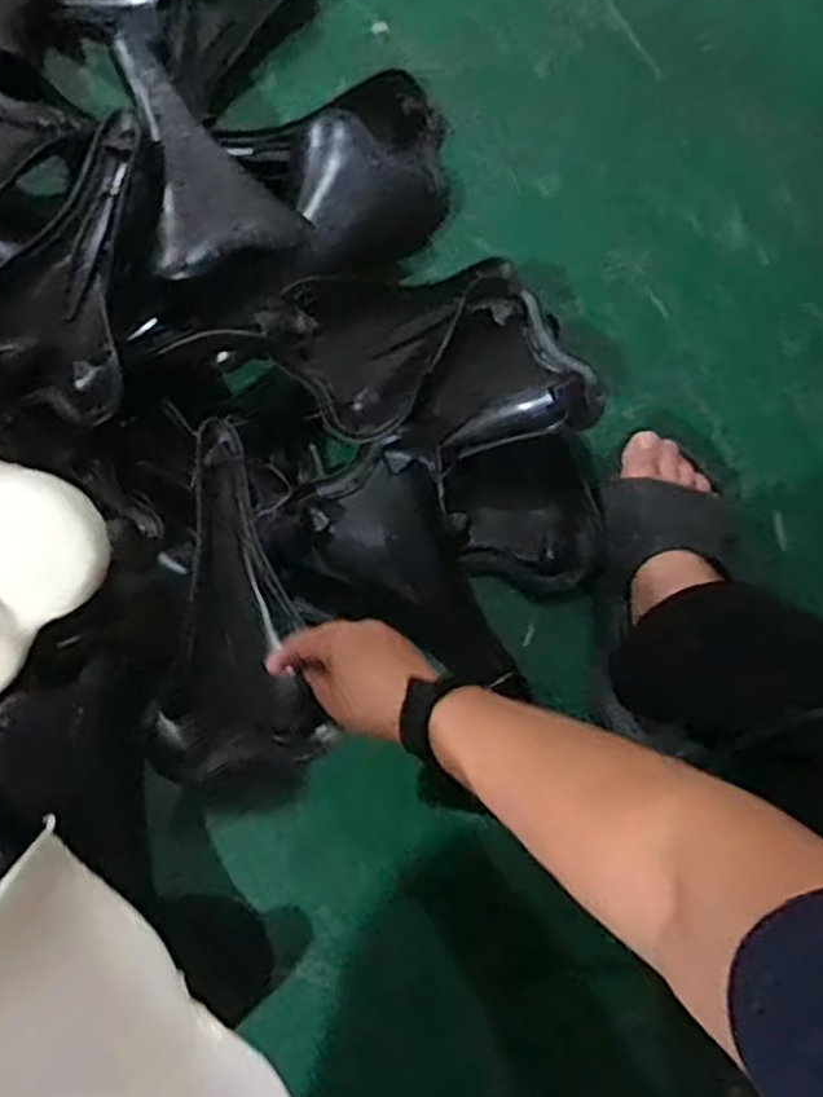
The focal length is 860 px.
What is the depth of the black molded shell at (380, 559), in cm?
70.0
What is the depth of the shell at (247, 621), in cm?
62.7
